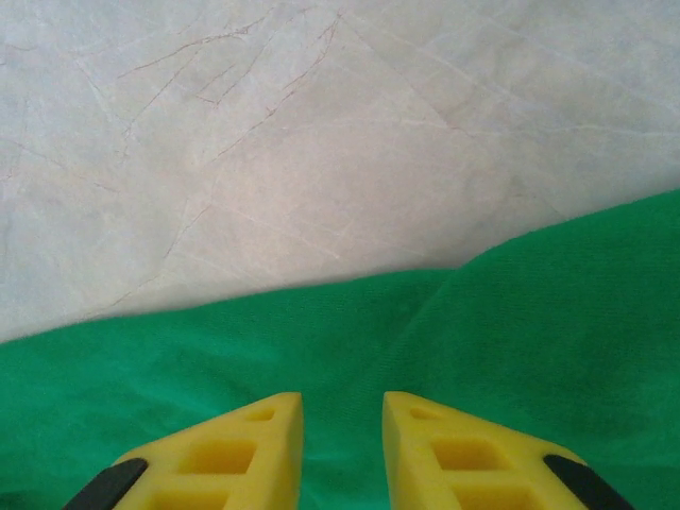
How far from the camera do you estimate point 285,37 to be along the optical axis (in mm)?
111

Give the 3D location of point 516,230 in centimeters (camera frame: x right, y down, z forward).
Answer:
(4.3, -0.6, 9.8)

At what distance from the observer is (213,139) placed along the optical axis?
0.426ft

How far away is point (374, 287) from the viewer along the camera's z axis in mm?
111

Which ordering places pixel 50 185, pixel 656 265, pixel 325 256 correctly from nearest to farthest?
pixel 656 265 → pixel 325 256 → pixel 50 185

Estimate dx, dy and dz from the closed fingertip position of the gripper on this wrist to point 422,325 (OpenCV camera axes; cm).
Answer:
(2.0, -1.8, 0.9)

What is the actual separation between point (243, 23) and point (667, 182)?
4.32 inches

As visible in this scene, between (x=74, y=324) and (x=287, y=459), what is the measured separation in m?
0.158

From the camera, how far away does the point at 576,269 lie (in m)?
0.083

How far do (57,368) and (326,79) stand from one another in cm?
18.2

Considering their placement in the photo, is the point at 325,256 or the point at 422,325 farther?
the point at 325,256

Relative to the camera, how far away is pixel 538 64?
88 mm

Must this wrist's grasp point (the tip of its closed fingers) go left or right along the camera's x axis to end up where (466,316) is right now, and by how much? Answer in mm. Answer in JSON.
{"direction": "right", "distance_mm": 29}

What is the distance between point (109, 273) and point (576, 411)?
166 mm

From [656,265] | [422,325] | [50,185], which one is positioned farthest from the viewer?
[50,185]

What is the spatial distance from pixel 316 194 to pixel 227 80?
0.142ft

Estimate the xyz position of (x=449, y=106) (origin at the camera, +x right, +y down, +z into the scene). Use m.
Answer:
(0.027, -0.035, 0.097)

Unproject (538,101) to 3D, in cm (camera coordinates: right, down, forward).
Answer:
(4.4, -3.3, 8.9)

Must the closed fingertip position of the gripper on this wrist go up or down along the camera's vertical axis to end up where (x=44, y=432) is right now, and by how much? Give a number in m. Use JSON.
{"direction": "down", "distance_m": 0.057}

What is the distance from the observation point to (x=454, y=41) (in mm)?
94

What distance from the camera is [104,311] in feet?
0.580

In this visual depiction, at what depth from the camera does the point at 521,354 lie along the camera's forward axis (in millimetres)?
91

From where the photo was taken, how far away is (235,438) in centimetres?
7.0

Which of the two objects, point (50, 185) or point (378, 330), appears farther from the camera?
point (50, 185)

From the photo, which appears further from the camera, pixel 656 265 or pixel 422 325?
pixel 422 325

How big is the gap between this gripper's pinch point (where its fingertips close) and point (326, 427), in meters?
0.032

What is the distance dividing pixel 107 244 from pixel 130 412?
2.81 inches
